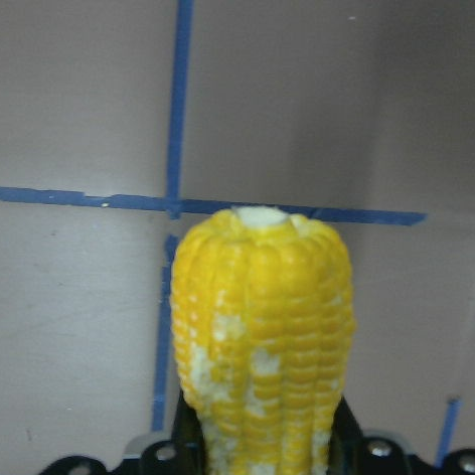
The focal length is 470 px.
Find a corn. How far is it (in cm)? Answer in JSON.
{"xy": [264, 324], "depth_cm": 11.2}
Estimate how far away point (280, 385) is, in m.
0.118
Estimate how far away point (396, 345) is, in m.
0.367
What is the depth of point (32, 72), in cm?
31.0
